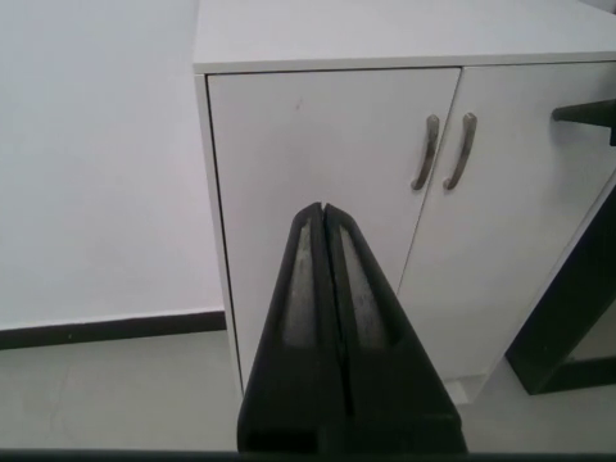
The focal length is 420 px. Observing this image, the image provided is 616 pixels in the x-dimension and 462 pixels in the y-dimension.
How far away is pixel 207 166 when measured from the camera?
1.172 ft

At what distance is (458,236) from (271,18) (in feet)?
1.004

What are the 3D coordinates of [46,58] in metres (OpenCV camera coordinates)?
(-0.326, -0.215, 0.506)

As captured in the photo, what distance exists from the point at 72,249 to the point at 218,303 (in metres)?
0.296

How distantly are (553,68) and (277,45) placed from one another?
0.237 metres

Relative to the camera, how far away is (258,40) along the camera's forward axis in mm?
338

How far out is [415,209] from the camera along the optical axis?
44.4 centimetres

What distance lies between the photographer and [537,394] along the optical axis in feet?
2.799

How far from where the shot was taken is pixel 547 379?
30.53 inches

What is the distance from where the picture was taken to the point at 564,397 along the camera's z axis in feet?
2.809

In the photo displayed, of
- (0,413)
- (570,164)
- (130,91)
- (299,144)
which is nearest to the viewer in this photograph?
(299,144)

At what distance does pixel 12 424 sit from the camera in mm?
738

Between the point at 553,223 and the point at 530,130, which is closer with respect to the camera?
the point at 530,130

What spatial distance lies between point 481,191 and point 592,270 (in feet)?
1.148

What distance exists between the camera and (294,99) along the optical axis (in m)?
0.336

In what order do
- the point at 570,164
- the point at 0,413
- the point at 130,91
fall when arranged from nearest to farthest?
the point at 570,164 < the point at 130,91 < the point at 0,413

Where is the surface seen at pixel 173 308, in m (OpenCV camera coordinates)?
(-0.275, 0.159, 0.842)

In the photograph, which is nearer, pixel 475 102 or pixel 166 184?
pixel 475 102

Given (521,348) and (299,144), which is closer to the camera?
(299,144)

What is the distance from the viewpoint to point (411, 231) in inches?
18.29

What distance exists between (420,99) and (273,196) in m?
0.154

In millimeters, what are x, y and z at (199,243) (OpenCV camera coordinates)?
(-195, 22, 741)

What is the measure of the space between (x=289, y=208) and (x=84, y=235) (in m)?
0.456
